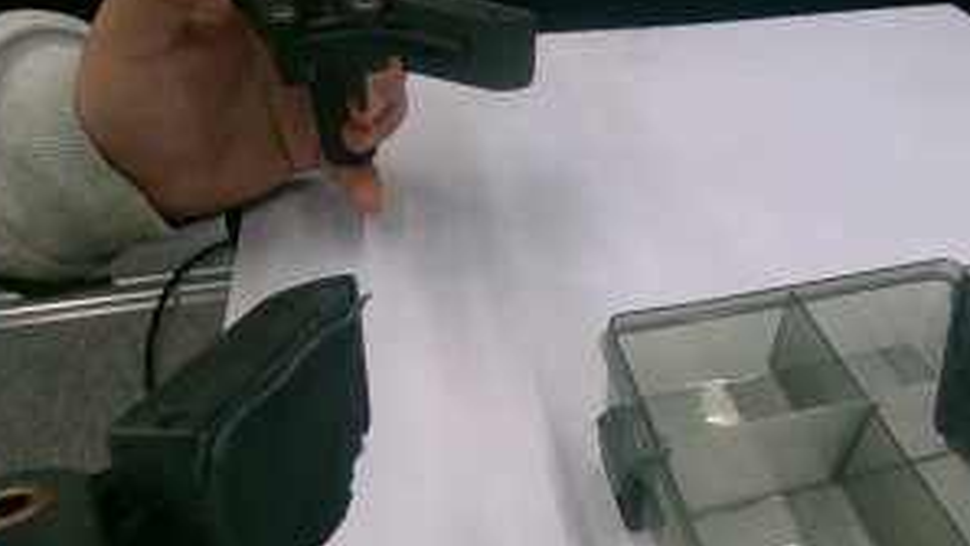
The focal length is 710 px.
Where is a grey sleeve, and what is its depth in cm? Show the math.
Location: (21, 207)
Edges: (39, 11), (39, 276)
Size in the image = 276 − 11 = 265 px
Actual size ≈ 10.5 cm
Depth = focal length × actual size / size in the image = 710 × 10.5 / 265 = 28.1 cm
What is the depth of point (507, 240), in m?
0.313
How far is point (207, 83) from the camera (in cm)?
26.7
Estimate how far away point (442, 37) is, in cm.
19.9
